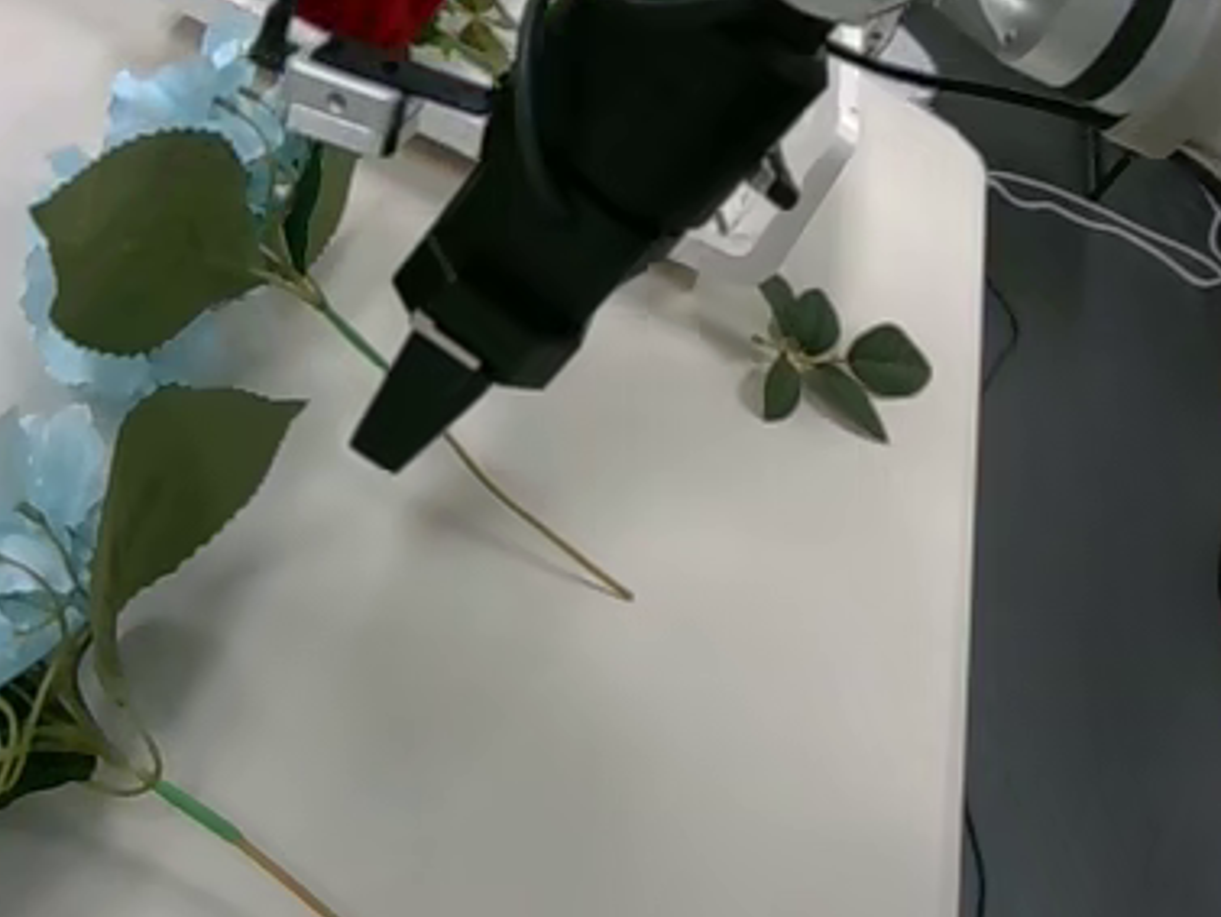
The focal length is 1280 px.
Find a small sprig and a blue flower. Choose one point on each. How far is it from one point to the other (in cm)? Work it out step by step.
Small sprig: at (808, 341), depth ≈ 72.7 cm
Blue flower: at (37, 500), depth ≈ 36.7 cm
Gap across the image ≈ 24.8 cm
Depth gap = 72.7 - 36.7 = 36.0 cm
Distance = √(gap across the image² + depth gap²) = √(24.8² + 36.0²) = 43.7 cm
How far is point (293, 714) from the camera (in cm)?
43.3
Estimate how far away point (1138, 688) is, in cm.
192.5
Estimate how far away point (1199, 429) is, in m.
2.612
